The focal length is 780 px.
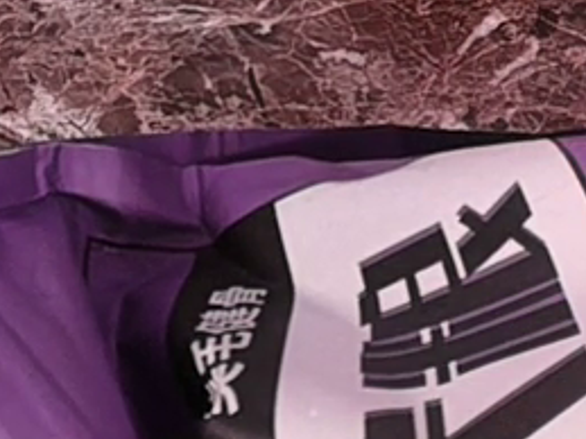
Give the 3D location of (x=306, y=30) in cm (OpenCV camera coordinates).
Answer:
(0.5, -6.6, 26.6)

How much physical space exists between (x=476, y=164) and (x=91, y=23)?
0.209m

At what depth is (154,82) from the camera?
269 millimetres

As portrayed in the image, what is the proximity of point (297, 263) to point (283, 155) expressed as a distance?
40 millimetres

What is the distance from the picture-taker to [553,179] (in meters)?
0.105

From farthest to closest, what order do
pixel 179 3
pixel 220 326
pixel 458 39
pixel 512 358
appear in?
pixel 179 3 → pixel 458 39 → pixel 220 326 → pixel 512 358

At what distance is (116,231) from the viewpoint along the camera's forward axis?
12.3 cm

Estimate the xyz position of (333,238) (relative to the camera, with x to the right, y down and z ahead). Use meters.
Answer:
(0.006, 0.003, 0.113)

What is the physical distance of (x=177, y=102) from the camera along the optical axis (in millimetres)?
265

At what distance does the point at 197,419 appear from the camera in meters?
0.097

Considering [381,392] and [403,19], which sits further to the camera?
[403,19]

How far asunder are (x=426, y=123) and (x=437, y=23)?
1.52 inches

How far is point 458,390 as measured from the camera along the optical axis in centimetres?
8.6

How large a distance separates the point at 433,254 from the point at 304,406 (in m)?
0.028

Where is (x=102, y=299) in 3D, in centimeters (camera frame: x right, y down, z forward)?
(-2.8, 1.2, 11.4)

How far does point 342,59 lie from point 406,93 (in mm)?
25

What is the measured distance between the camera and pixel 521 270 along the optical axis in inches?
3.77

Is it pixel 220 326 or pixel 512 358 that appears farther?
pixel 220 326

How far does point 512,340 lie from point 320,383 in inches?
0.95

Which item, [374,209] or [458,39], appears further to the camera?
[458,39]

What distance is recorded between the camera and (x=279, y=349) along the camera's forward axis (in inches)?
3.97

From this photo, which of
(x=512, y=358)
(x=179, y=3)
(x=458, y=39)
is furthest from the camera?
(x=179, y=3)

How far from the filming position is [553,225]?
0.099 meters
